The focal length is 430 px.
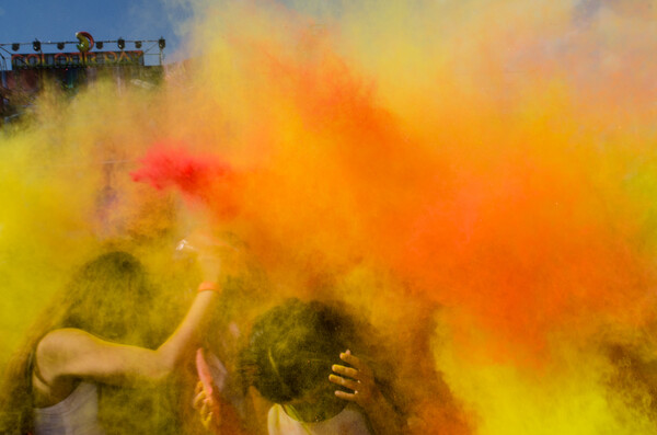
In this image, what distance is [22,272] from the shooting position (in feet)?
7.04

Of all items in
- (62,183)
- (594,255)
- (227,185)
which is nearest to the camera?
(594,255)

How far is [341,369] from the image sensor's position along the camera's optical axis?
166cm

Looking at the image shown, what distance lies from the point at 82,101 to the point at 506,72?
4136 millimetres

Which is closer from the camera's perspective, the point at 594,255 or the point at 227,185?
the point at 594,255

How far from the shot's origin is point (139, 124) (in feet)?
9.30

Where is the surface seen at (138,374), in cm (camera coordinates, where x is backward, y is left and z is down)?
(-178, 79, 65)

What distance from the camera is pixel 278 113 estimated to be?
203cm

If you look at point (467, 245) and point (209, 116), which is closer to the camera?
point (467, 245)

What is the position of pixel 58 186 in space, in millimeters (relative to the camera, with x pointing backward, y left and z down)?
(-2445, 1544, -175)

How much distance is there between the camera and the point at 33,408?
168 cm

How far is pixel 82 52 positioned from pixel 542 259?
21.7 metres

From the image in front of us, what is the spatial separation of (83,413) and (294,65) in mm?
1746

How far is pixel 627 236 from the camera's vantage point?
1.77m

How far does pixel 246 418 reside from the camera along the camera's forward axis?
194 cm

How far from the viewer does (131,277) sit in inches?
79.0

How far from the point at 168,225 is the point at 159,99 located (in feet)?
3.61

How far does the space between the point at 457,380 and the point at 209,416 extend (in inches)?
43.5

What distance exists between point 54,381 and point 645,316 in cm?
234

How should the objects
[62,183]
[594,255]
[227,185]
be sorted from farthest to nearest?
[62,183] → [227,185] → [594,255]

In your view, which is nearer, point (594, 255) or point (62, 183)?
point (594, 255)

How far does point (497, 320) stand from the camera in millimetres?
1767

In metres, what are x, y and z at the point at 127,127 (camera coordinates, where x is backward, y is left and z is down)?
(-3.02, 1.42, -0.63)
